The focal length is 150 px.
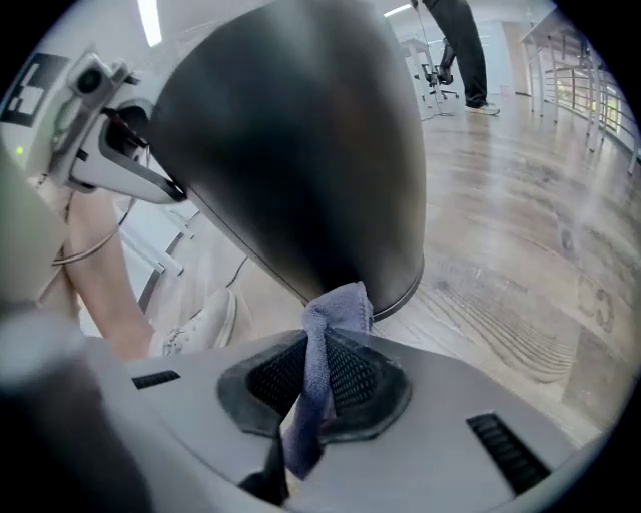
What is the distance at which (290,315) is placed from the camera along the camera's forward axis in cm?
24.1

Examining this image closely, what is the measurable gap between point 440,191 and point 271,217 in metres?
0.357

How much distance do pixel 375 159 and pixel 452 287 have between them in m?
0.190

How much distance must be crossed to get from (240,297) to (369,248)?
334mm

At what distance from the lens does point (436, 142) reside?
0.408 m

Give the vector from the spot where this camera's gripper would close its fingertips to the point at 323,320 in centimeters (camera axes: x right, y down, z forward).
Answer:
(1.0, -0.4, 0.0)

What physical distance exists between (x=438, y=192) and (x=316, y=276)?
33.0 centimetres

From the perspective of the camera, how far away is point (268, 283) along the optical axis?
318mm

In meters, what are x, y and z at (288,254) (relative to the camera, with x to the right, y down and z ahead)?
(-0.019, 0.001, 0.097)

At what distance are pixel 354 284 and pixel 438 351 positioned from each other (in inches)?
5.06

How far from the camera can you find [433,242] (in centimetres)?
20.3

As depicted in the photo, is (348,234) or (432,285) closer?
(348,234)

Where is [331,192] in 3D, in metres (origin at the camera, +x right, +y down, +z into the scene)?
(0.006, -0.029, 0.069)

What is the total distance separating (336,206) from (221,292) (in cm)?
36.5

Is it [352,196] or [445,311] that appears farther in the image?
[445,311]

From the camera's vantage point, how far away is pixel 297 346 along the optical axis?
86 millimetres

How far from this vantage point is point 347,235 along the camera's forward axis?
0.088 metres

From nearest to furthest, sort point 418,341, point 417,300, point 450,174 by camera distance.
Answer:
point 418,341, point 417,300, point 450,174

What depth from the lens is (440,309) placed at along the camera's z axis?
0.483 feet

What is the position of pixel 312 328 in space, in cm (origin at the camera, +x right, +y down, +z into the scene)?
(-0.4, 5.4, 10.3)

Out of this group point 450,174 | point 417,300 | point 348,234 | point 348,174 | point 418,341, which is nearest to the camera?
point 348,174

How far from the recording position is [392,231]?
3.83 inches

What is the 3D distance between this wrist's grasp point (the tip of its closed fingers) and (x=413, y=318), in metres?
0.134

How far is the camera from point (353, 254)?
0.325 feet

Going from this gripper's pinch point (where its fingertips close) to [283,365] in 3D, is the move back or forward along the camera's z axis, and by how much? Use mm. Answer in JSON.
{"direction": "back", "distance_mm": 37}

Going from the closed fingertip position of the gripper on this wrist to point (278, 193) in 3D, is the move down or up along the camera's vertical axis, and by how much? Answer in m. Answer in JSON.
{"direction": "up", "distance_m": 0.081}

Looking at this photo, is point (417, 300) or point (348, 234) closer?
point (348, 234)
